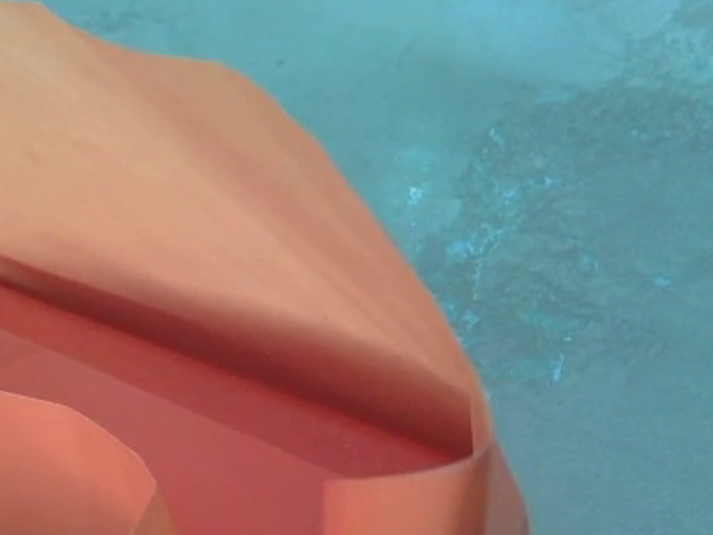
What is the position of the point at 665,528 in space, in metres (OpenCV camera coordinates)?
(0.091, 0.078, 0.224)

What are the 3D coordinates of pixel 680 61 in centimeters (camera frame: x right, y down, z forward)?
(12.8, -8.2, 31.6)

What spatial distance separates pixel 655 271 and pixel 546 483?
85 millimetres

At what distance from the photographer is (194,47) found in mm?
442

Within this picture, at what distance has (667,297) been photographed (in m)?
0.26

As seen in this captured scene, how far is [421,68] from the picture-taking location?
36.5 centimetres

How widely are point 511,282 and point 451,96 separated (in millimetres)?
105

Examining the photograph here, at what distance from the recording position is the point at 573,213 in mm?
293

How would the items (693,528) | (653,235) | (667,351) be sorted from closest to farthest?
1. (693,528)
2. (667,351)
3. (653,235)

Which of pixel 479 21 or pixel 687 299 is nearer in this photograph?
pixel 687 299

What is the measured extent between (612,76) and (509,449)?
16.6 centimetres

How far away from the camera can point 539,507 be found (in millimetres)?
238

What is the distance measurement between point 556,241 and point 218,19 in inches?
10.38

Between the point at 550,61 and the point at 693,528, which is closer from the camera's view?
the point at 693,528

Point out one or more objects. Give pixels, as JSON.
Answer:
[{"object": "paper", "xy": [149, 363]}]

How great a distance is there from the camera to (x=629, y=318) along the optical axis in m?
0.26

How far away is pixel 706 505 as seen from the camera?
0.735 feet

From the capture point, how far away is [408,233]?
314 mm
